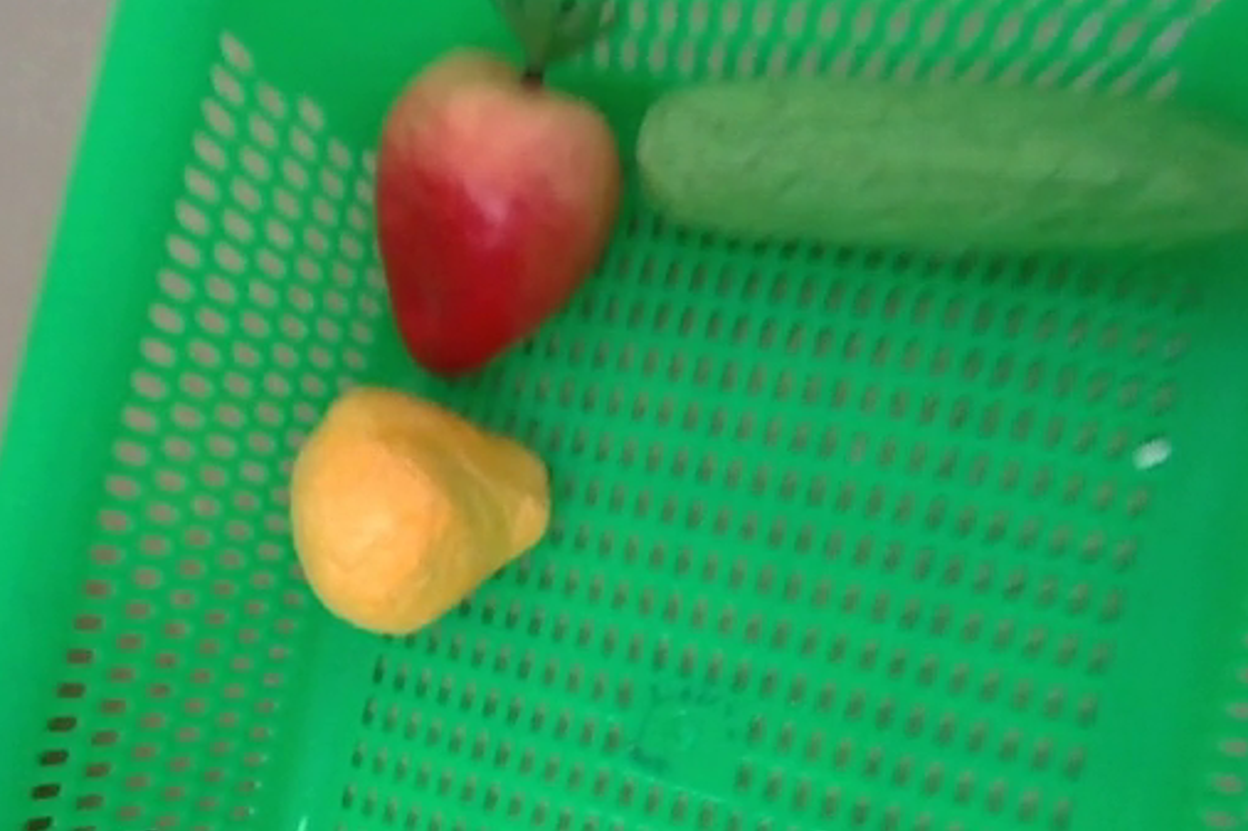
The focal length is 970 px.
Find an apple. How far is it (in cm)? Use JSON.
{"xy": [489, 200], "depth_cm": 21.1}
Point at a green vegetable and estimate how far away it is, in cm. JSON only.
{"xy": [945, 163], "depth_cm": 19.7}
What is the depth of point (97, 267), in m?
0.19
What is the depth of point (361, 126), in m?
0.23
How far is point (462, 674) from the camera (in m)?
0.26
